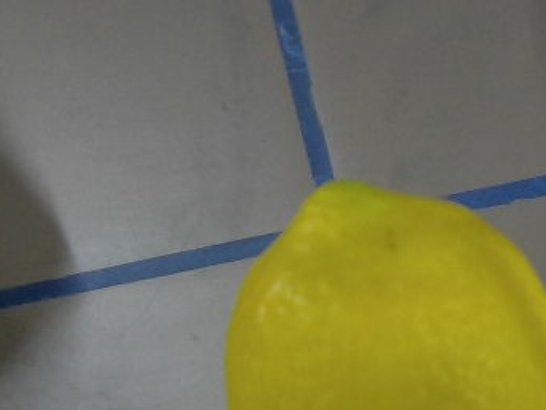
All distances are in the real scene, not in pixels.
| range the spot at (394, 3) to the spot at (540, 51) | 6.8 cm |
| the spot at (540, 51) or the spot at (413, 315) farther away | The spot at (540, 51) |
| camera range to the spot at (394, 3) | 31.8 cm |
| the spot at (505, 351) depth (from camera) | 12.2 cm |
